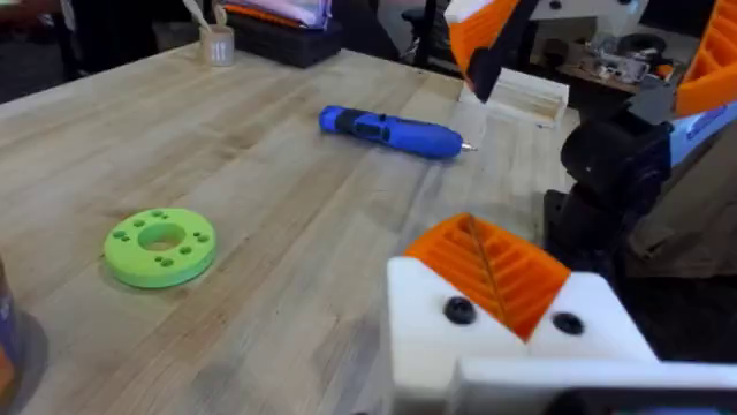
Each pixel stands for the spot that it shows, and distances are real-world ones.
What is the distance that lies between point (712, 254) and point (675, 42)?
104.2 cm

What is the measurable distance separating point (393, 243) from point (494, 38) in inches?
9.98

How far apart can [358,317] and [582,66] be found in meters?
1.874

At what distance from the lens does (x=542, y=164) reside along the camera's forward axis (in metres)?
0.655

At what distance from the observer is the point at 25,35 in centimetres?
289.8

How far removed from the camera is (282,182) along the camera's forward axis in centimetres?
51.1

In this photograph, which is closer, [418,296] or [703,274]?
[418,296]

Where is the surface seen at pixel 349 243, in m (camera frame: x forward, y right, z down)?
(0.440, -0.017, 0.034)

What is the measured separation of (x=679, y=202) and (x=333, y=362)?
1.392 m

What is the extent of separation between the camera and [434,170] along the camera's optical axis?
592mm

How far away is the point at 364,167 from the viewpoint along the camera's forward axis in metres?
0.569

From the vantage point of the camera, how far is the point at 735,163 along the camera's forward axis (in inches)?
46.08

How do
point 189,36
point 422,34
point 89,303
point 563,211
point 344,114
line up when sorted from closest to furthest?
point 89,303 → point 563,211 → point 344,114 → point 422,34 → point 189,36

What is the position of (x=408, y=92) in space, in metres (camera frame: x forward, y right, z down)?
(0.820, 0.084, -0.232)

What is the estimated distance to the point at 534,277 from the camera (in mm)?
127

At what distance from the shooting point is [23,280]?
34.6cm

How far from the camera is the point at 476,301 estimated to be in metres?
0.120

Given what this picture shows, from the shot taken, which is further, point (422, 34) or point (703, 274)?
point (422, 34)

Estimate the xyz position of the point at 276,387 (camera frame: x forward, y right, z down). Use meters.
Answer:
(0.304, -0.064, 0.127)

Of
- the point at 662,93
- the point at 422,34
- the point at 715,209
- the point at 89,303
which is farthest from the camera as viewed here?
the point at 422,34

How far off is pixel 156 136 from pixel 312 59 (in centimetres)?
40.3

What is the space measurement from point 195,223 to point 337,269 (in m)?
0.141

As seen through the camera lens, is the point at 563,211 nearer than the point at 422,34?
Yes
